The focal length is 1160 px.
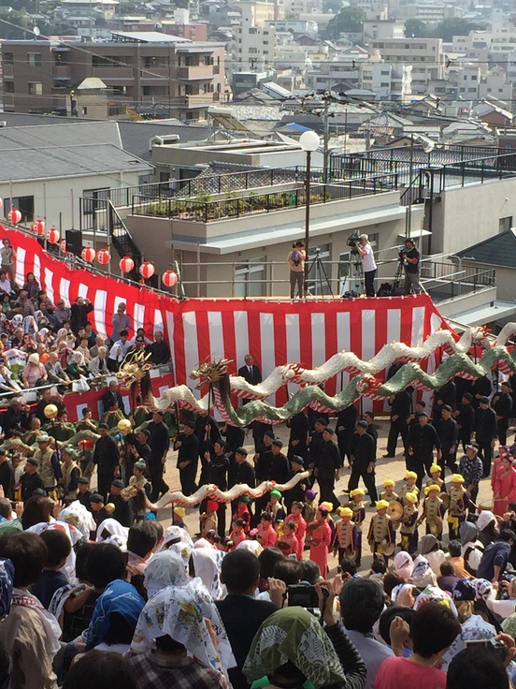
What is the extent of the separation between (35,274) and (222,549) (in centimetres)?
1076

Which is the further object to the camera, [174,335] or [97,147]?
[97,147]

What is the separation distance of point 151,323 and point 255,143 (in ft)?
67.8

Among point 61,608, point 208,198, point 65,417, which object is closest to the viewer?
point 61,608

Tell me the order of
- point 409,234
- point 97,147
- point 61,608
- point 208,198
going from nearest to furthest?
point 61,608 → point 208,198 → point 409,234 → point 97,147

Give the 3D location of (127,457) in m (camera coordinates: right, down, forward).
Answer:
(-1.62, 1.40, 14.45)

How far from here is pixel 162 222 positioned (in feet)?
76.0

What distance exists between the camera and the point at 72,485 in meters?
12.9

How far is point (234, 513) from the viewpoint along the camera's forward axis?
44.5ft

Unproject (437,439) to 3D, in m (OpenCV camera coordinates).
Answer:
(2.41, 1.28, 15.56)

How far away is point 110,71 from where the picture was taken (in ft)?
243

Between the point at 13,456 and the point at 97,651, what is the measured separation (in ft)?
32.2

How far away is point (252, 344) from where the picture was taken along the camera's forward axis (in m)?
17.4

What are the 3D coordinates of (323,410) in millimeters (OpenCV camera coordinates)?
(944, 944, 16579)

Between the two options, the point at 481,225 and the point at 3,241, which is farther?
the point at 481,225

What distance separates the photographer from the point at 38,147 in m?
35.6

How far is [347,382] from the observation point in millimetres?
17671

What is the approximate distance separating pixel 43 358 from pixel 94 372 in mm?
738

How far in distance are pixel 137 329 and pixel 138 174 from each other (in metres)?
17.2

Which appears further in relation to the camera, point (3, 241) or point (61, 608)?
point (3, 241)

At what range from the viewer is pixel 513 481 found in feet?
46.3

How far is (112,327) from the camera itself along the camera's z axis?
58.9 feet

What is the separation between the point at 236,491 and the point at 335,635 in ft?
27.4
